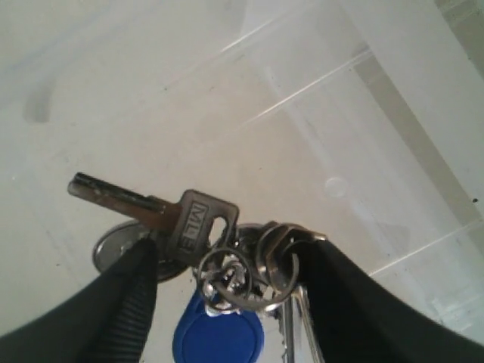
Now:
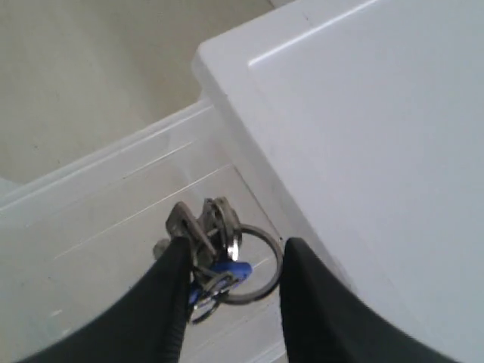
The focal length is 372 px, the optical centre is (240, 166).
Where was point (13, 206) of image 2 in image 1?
[38, 134]
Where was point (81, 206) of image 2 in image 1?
[124, 132]
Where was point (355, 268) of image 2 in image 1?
out of view
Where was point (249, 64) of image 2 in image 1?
out of view
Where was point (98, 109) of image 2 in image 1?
out of view
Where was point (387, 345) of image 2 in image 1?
on the gripper
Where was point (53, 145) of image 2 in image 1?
[77, 46]
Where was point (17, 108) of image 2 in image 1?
out of view
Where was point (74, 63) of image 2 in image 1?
out of view
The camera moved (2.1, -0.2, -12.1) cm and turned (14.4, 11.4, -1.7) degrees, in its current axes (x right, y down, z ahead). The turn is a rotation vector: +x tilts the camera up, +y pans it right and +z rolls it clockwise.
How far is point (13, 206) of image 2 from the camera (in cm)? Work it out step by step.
Match in image 1: (38, 134)
Lens distortion: small
Corrected for the turn = (38, 134) rotated by (-14.4, -11.4, 1.7) degrees = (-74, 222)
Disparity in x = -74 - 13 = -87 px
Pixels from centre = -74 - 240 = -314 px
Depth = (focal length · move right - pixels from centre · move ahead) / disparity = (372 · 2.1 - (-314) · (-12.1)) / (-87) = (781.2 - 3799.4) / (-87) = -3018.2 / (-87) = 34.7 cm
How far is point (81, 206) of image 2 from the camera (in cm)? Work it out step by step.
Match in image 1: (124, 132)
Lens distortion: small
Corrected for the turn = (124, 132) rotated by (-14.4, -11.4, 1.7) degrees = (34, 223)
Disparity in x = 34 - 81 = -47 px
Pixels from centre = 34 - 240 = -206 px
Depth = (focal length · move right - pixels from centre · move ahead) / disparity = (372 · 2.1 - (-206) · (-12.1)) / (-47) = (781.2 - 2492.6) / (-47) = -1711.4 / (-47) = 36.4 cm
